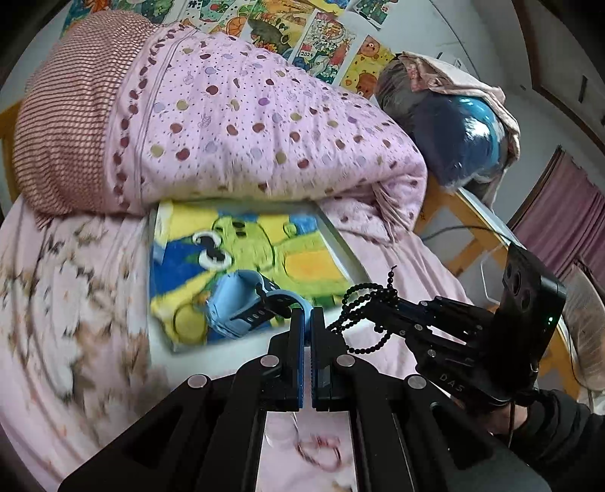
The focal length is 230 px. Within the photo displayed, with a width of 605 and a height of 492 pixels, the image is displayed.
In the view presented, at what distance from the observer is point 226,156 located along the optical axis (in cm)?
29.3

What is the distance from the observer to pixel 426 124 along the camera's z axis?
50.1cm

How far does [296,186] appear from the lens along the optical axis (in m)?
0.376

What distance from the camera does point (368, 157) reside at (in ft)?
1.264

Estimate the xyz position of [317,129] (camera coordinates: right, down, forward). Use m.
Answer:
(0.024, -0.216, 0.357)

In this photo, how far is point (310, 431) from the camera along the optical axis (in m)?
0.228

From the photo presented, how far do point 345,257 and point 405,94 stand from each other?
1.835 feet

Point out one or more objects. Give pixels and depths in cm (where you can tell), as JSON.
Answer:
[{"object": "shallow grey tray", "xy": [342, 252], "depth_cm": 46.6}, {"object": "light-blue plastic wristwatch", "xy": [242, 309]}, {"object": "red cord bracelet", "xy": [320, 452]}, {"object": "beads", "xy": [385, 295], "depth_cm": 18.7}]

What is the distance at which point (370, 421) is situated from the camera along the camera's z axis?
49mm

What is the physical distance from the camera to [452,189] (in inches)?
20.24

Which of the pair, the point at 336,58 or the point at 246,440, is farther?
the point at 336,58

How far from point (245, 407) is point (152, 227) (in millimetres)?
336

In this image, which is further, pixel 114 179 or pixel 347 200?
pixel 347 200

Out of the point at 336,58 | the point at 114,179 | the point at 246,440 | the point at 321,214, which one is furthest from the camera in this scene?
the point at 336,58

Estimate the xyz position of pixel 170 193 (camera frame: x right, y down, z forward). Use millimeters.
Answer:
(-198, -91, 297)

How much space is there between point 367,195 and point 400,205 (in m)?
0.086

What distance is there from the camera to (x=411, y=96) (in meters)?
0.517

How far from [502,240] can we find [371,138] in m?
0.441
